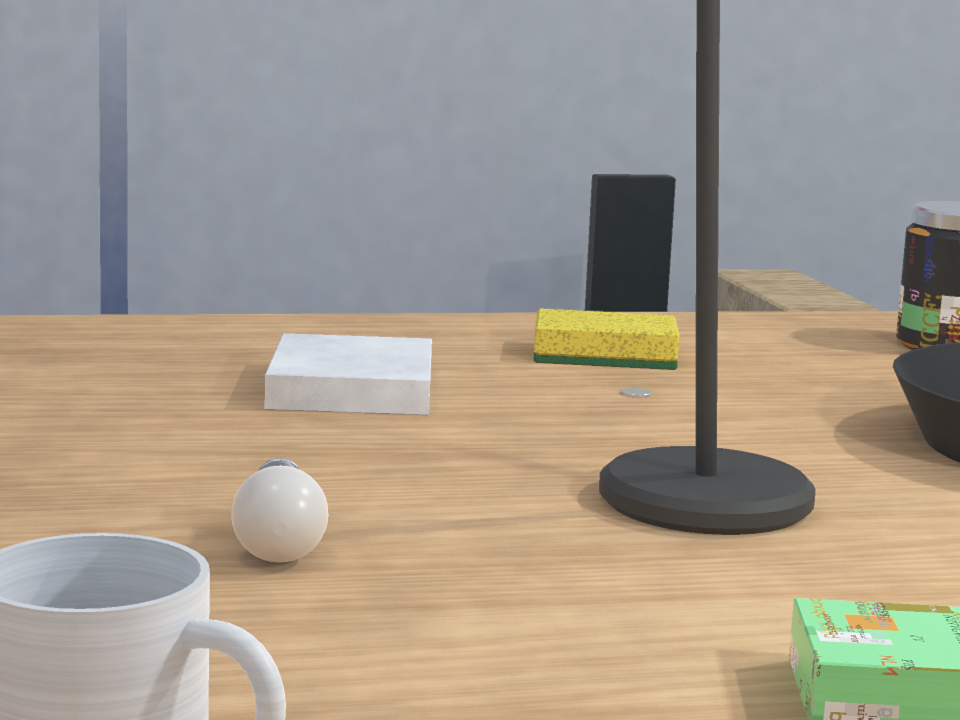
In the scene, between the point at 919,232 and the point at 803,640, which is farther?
the point at 919,232

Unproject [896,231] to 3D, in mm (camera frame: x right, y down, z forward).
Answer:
(1008, -311, 4355)

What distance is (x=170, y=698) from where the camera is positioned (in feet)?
1.986

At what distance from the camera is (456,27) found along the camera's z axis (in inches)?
172.48

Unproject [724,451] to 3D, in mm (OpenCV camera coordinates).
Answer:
(142, 53, 1044)

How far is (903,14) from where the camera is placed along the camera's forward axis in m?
4.244

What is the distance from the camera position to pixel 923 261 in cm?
140.5

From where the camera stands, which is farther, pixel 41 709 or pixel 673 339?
pixel 673 339

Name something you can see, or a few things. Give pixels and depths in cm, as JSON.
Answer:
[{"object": "bulb", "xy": [279, 512], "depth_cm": 85.4}, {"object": "coin", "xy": [636, 392], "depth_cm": 124.4}]

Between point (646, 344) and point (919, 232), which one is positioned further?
point (919, 232)

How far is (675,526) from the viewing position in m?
0.951

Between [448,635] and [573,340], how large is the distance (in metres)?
0.553

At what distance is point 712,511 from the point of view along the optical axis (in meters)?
0.943

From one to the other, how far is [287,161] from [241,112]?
166 millimetres

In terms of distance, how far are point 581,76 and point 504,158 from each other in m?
0.275

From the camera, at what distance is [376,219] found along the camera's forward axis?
4509 mm

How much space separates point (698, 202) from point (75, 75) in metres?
3.817

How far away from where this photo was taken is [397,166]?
4.473 meters
